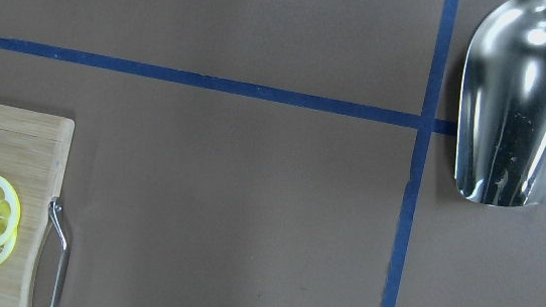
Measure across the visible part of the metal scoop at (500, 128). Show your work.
True size ≈ 13.5 cm
Edge pixels: (500, 6), (500, 205)
Size in pixels = 205 − 6 = 199 px
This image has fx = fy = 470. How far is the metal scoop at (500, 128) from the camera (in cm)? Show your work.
Distance = focal length × true size ÷ size in pixels = 470 × 13.5 ÷ 199 = 31.9 cm
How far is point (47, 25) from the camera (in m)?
0.37
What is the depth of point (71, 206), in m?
0.36
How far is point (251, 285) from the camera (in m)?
0.35
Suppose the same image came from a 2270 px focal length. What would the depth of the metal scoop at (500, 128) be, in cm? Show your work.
Distance = focal length × true size ÷ size in pixels = 2270 × 13.5 ÷ 199 = 154.0 cm
